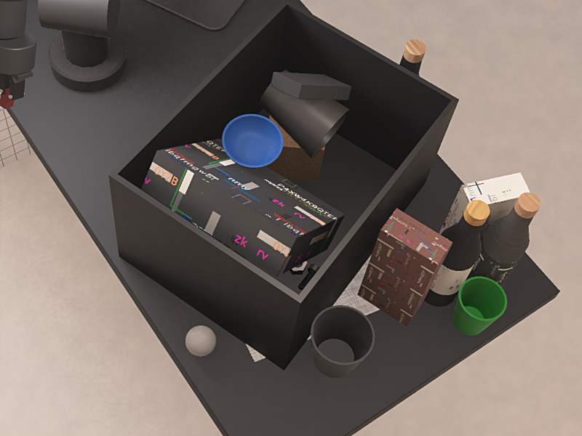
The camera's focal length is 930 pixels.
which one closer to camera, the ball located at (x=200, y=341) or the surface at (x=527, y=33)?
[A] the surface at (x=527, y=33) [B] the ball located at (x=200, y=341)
[B] the ball located at (x=200, y=341)
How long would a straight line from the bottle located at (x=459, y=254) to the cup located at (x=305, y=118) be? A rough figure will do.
0.3 m
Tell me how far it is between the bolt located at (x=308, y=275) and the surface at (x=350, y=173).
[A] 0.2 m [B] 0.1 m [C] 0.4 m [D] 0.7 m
[A] 0.2 m
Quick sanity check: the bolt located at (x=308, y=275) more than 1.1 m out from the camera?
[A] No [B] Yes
[B] Yes
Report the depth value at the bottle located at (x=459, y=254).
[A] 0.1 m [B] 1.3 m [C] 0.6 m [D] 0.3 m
[B] 1.3 m
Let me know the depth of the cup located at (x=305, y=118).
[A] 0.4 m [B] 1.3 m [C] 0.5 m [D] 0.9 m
[B] 1.3 m
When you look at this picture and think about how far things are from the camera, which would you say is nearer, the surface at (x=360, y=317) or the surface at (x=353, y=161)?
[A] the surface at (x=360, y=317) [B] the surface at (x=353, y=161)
[A] the surface at (x=360, y=317)
